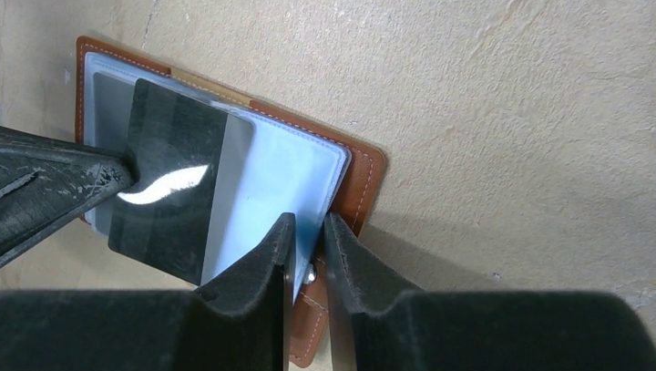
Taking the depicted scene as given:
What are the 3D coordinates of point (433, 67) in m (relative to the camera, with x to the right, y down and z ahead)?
(0.033, -0.037, 0.124)

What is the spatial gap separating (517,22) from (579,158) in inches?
1.67

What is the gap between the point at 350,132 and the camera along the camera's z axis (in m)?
0.142

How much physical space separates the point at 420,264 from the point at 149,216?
122 mm

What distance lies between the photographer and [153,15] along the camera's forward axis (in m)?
0.165

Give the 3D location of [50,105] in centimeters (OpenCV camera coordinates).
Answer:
(-15.6, -4.5, 21.4)

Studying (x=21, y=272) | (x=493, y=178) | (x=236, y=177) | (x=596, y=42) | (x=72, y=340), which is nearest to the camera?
(x=72, y=340)

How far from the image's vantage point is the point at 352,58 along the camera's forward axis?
0.441 feet

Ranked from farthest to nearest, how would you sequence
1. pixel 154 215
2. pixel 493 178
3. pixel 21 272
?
pixel 21 272, pixel 154 215, pixel 493 178

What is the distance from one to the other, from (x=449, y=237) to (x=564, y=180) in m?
0.039

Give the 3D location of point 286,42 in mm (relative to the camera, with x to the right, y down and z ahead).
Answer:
(-15, -52, 143)

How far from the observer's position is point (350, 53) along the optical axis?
5.28 inches

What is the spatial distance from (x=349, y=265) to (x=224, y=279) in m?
0.028

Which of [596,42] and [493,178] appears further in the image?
[493,178]

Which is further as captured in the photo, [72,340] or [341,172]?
[341,172]

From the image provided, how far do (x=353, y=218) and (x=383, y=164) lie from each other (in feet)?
0.080

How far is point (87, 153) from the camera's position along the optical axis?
0.162 metres

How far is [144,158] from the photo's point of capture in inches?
6.79

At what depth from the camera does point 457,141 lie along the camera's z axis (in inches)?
5.03

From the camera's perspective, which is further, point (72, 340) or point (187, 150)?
point (187, 150)

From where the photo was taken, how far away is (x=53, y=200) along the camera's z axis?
0.523 feet

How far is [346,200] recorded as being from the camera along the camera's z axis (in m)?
0.149

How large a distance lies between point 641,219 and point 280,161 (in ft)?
0.375
